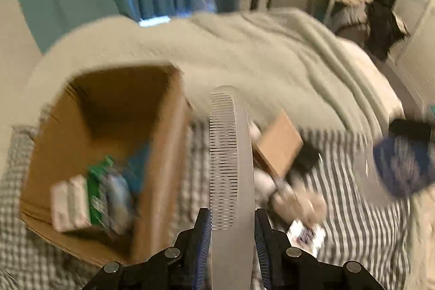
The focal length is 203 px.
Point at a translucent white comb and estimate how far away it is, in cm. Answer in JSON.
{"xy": [230, 188], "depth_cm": 12.5}
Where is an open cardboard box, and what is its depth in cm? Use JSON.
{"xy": [160, 148], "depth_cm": 21.6}
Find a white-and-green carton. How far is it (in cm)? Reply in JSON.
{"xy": [74, 201], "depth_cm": 23.1}
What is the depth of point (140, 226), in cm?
18.0
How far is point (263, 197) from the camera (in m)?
0.336
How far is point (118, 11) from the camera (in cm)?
116.7
